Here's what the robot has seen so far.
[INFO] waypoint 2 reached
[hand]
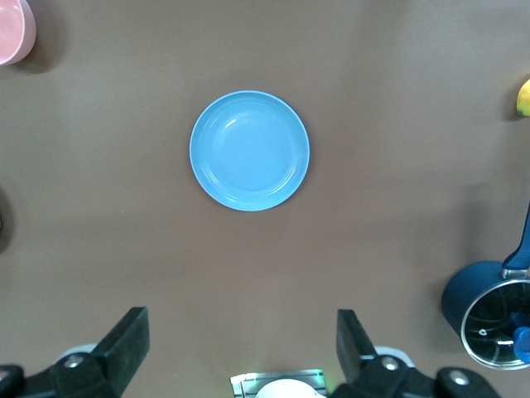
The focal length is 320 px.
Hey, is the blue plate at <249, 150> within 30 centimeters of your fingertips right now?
No.
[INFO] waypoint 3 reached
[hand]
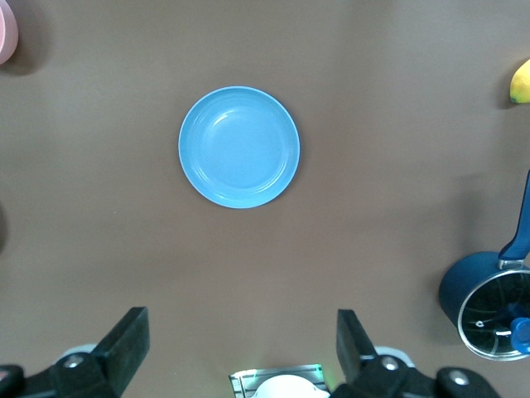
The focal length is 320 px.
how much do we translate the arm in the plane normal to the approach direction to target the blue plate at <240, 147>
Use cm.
It needs 3 centimeters to the left and 10 centimeters up.
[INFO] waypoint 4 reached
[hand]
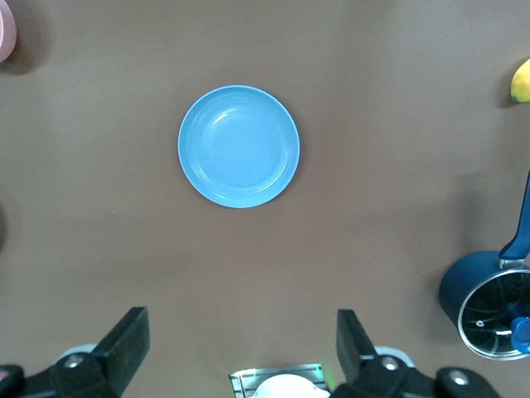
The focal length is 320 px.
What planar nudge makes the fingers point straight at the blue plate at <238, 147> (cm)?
Jog 3 centimeters to the left and 10 centimeters up.
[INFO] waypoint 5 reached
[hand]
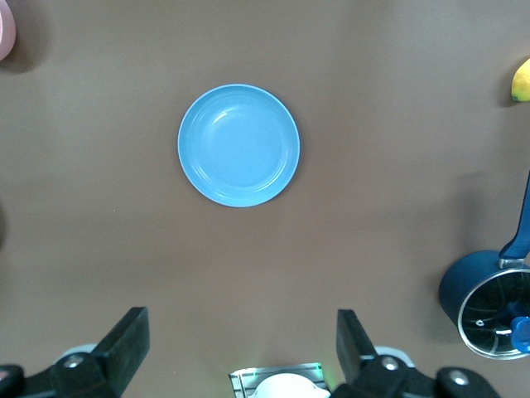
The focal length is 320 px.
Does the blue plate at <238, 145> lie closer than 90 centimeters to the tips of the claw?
Yes.
